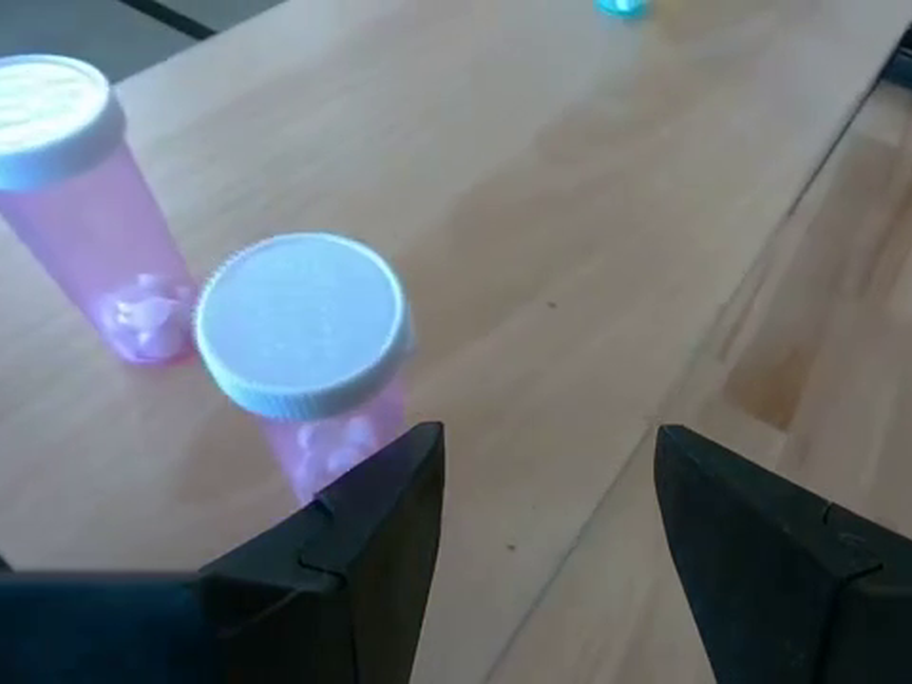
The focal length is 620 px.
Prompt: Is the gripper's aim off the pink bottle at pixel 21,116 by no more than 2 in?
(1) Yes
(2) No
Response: 2

